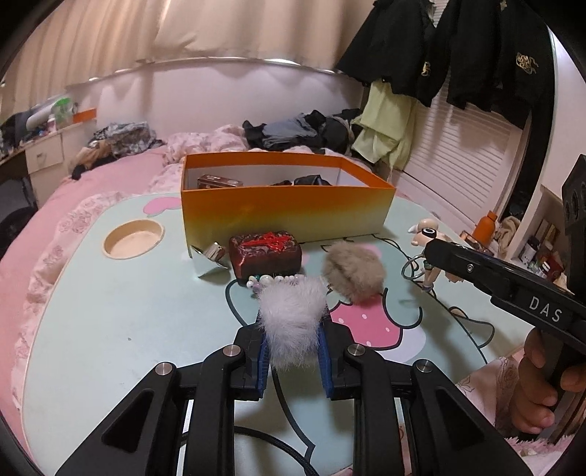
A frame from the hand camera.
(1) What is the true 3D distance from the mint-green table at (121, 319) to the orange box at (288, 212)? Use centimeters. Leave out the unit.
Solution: 17.0
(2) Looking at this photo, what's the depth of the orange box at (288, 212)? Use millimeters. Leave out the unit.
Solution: 206
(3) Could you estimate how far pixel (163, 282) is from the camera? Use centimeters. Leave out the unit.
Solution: 16.7
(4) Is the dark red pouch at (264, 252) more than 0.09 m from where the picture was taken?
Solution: Yes
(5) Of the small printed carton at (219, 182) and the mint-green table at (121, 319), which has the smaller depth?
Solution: mint-green table
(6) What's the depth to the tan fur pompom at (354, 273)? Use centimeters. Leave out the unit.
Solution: 17.2
